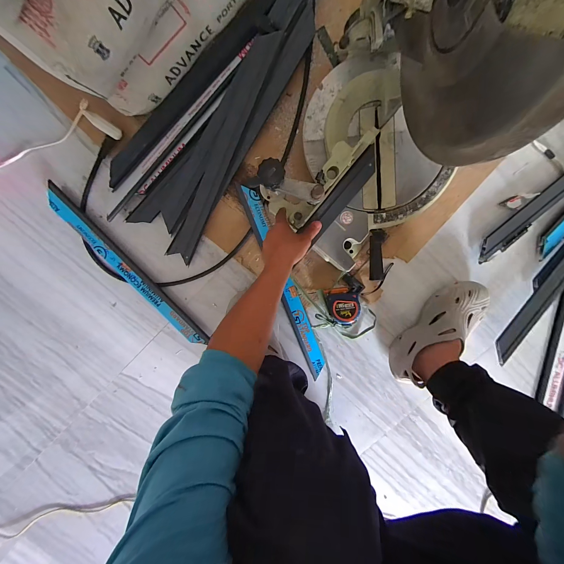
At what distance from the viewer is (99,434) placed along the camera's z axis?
2.245 feet

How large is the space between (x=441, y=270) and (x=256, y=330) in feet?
1.631

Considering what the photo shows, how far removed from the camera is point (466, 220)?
58.1cm

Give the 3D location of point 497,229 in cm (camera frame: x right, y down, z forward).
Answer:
(47.7, -11.5, 56.9)

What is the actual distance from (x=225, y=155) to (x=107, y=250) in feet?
1.112

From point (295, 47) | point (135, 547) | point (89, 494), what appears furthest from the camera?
point (89, 494)

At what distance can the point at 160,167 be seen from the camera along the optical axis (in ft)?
1.796

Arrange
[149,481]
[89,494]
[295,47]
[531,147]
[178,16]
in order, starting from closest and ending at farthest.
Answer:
[149,481] → [178,16] → [295,47] → [531,147] → [89,494]

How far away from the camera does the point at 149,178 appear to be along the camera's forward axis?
551 millimetres

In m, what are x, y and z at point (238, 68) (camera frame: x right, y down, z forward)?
(-0.084, -0.413, 0.497)

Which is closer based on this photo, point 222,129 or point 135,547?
point 135,547

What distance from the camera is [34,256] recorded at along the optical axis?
60.7cm

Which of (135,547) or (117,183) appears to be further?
(117,183)

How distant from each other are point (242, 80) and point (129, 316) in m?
0.573

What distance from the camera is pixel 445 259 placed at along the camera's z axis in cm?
60.2

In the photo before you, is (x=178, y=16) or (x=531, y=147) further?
(x=531, y=147)

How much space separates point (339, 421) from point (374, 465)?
6.87 inches

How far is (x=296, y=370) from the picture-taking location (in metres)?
0.471

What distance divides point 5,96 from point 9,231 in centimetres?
29.2

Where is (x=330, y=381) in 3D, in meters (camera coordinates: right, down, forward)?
(0.123, 0.252, 0.649)

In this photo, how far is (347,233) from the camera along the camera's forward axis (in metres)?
0.511

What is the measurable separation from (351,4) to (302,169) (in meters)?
0.322

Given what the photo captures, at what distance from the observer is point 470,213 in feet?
1.894
